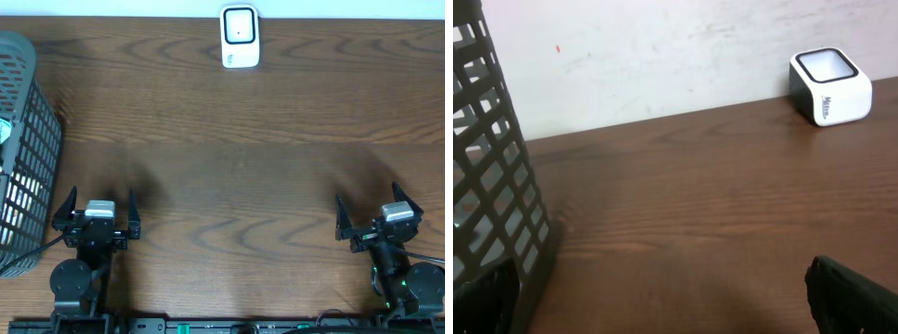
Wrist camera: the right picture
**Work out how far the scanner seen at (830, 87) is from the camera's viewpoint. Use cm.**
Approx. 43.9 cm.

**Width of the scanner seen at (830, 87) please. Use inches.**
Approx. 5.0 in.

